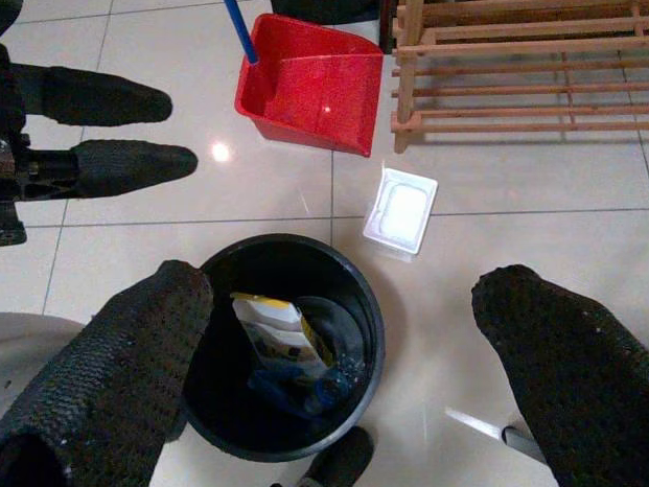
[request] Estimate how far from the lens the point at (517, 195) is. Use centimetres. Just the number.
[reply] 72.6
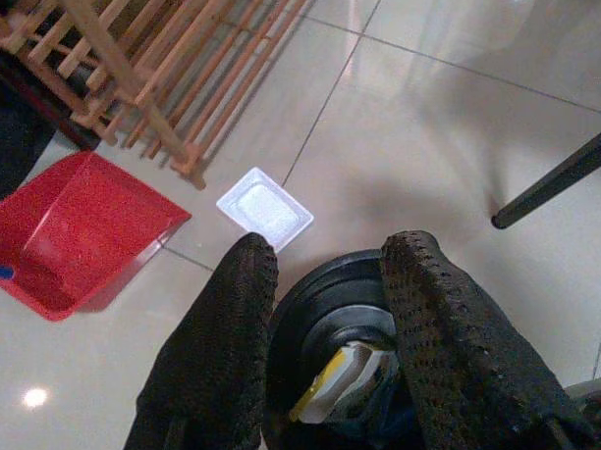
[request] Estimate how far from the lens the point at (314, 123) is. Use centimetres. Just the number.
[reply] 73.8
